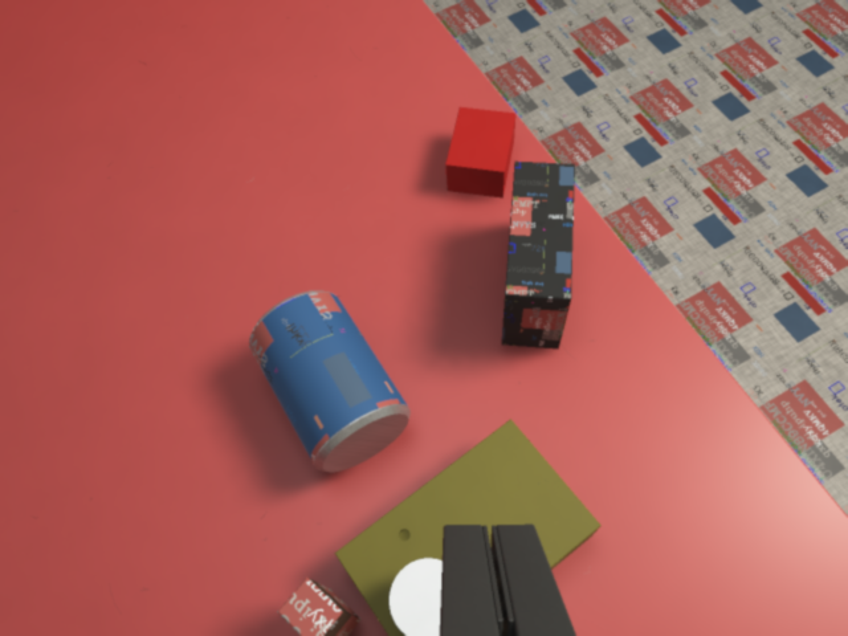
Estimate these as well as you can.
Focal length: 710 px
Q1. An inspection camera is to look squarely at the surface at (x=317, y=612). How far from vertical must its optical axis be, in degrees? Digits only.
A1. 0

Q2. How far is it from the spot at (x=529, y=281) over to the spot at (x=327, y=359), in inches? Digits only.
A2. 5.6

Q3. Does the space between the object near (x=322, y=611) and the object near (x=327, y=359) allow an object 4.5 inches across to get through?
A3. nope

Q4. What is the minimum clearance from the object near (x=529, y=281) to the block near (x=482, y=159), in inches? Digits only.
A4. 1.1

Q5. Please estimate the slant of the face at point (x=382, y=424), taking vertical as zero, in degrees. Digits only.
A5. 1

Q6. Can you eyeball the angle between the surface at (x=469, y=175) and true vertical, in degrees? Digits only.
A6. 0

